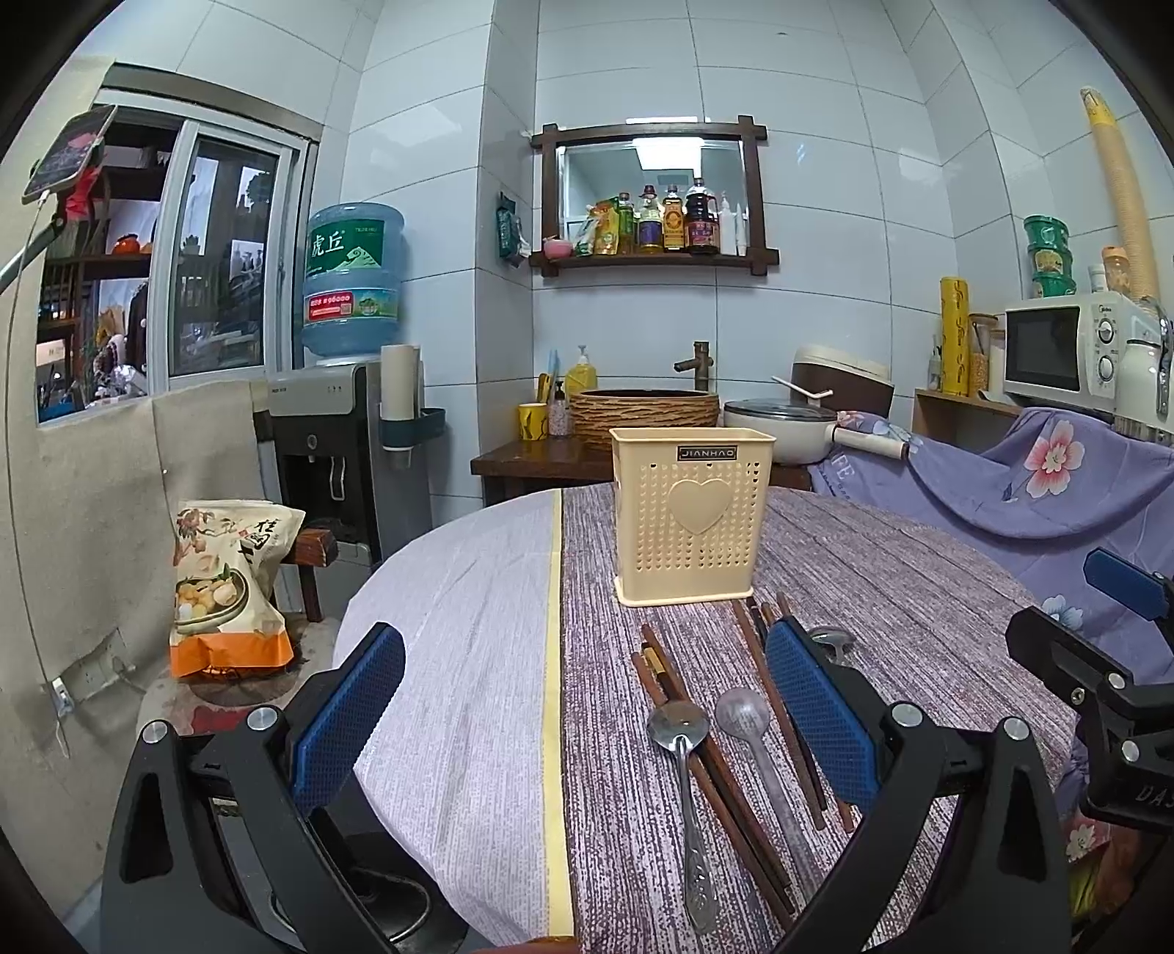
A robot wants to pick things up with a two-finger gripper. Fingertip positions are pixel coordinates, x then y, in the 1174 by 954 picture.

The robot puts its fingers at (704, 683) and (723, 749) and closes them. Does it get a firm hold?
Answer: No

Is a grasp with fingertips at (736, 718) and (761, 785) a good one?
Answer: No

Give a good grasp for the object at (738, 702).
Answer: [[726, 682], [750, 745]]

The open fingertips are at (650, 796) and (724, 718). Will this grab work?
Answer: No

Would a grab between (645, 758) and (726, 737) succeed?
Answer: Yes

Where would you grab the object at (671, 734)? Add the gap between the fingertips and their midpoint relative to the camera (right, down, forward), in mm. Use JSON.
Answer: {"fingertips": [[635, 744], [719, 746]], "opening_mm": 50, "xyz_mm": [53, 148, 231]}

